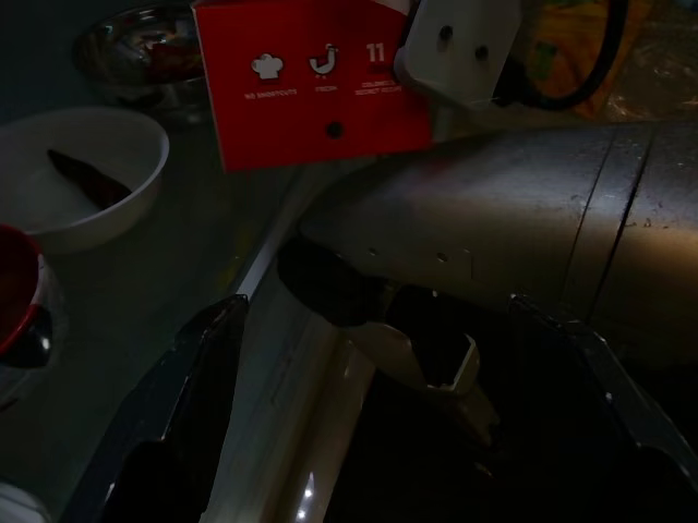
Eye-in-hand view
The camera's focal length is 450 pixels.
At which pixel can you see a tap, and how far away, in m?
This image doesn't seem to have a tap in it.

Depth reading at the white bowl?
0.377 m

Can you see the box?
yes

